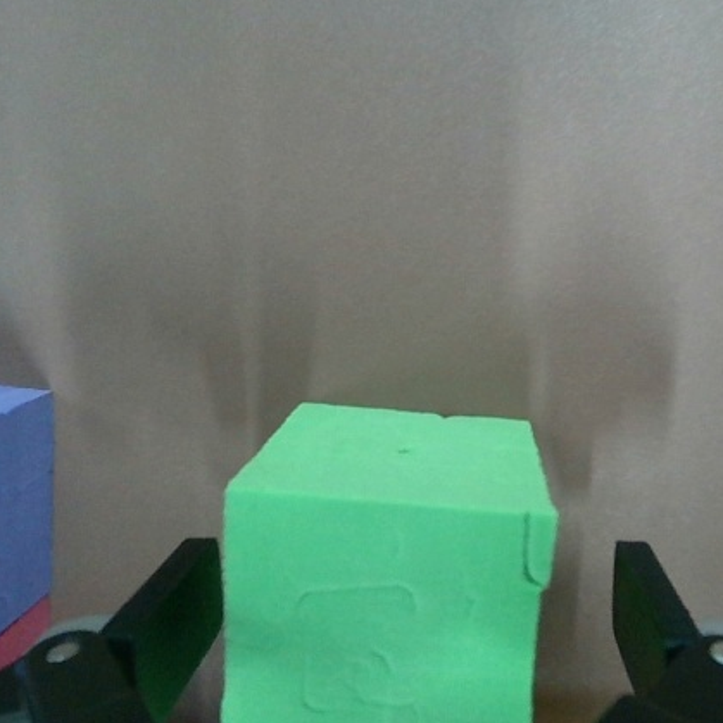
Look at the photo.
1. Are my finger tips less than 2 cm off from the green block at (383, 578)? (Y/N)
N.
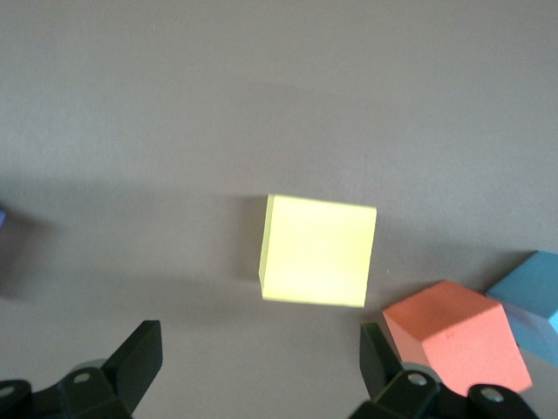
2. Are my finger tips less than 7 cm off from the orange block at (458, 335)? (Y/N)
N.
